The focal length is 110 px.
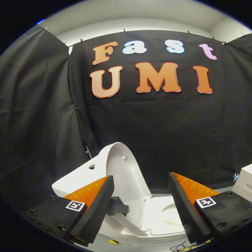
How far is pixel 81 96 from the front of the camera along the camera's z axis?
3.562 ft

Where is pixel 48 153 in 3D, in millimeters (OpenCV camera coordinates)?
(-765, 291, 898)

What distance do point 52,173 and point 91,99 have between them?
950 mm

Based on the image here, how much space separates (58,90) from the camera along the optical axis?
0.966 m

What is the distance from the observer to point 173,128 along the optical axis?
3.058 ft

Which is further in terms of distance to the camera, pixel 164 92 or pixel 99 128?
pixel 99 128

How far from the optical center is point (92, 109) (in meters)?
1.098

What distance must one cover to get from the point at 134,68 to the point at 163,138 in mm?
773

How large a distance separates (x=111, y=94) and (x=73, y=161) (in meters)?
0.867

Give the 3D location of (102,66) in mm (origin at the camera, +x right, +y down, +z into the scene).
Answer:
(-255, -675, 987)

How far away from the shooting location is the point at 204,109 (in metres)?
0.832

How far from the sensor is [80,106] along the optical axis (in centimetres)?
110.4

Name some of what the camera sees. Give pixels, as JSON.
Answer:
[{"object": "white toilet", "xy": [81, 178]}]

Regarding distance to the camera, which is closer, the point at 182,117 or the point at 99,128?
the point at 182,117

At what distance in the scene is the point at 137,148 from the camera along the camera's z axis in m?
1.052

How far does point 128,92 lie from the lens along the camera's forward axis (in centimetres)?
97.0

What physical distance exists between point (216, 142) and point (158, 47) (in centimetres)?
120.0
